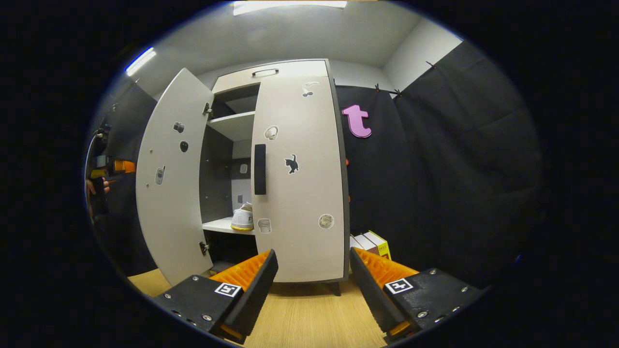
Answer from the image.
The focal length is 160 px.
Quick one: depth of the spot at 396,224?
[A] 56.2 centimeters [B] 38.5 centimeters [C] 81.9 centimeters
C

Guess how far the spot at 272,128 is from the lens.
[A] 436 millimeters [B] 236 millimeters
A

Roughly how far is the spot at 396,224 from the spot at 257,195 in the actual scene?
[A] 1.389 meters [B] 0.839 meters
B

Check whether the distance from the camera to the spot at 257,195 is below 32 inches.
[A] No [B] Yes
B

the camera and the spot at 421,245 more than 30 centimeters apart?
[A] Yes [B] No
A

